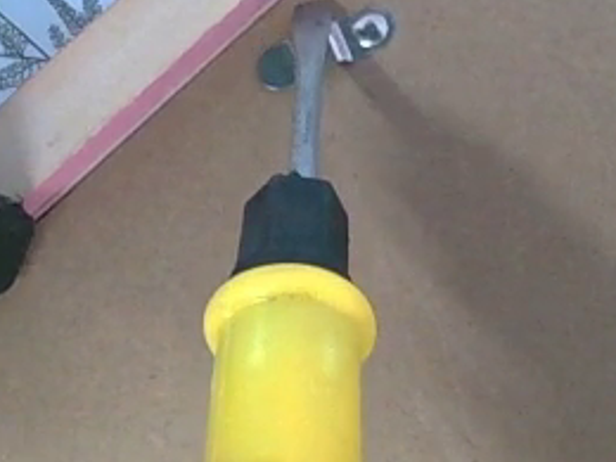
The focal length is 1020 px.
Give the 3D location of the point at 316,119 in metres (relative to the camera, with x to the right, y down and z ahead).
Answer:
(0.001, -0.017, 0.155)

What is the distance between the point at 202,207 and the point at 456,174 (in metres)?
0.04

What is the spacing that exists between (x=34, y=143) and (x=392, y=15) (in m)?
0.06

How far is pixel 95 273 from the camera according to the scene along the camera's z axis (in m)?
0.16

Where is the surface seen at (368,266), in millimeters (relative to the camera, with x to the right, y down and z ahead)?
(9, 6, 162)

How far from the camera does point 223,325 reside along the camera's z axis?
115 mm

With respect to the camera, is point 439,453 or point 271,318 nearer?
point 271,318

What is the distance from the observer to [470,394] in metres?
0.16

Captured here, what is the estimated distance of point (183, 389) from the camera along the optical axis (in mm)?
160

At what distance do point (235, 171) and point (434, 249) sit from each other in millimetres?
34

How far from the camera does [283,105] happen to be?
0.17m

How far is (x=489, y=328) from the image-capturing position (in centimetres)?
16.3

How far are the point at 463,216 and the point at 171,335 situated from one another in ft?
0.17

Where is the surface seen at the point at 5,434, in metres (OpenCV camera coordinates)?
(-0.049, 0.033, 0.162)

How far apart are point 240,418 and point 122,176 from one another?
0.241ft

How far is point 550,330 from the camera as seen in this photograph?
0.16 m

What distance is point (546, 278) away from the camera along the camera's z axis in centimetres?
16.4

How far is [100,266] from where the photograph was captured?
0.16m
